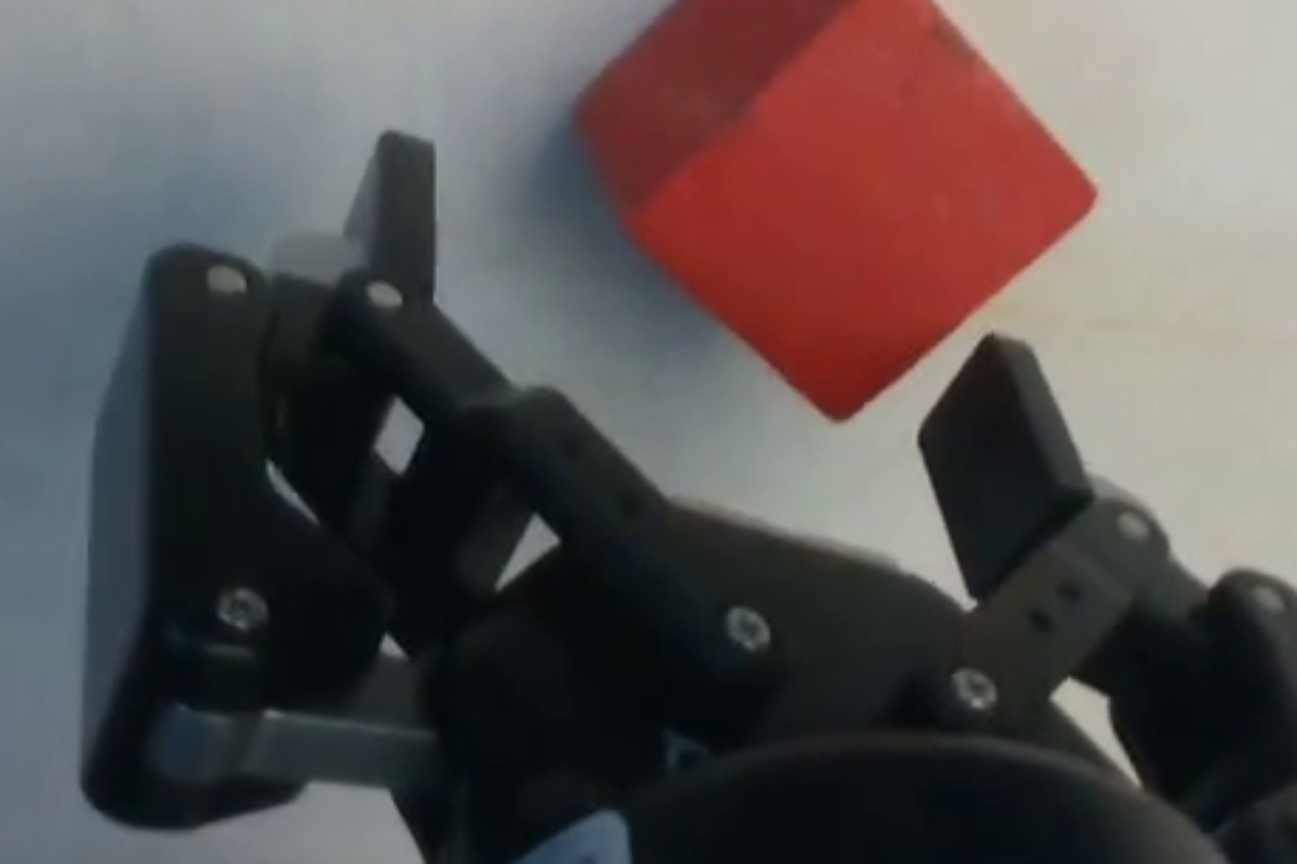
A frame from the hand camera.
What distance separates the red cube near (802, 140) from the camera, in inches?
The depth is 9.2 inches.
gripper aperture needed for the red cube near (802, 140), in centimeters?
Roughly 6.5 centimeters.
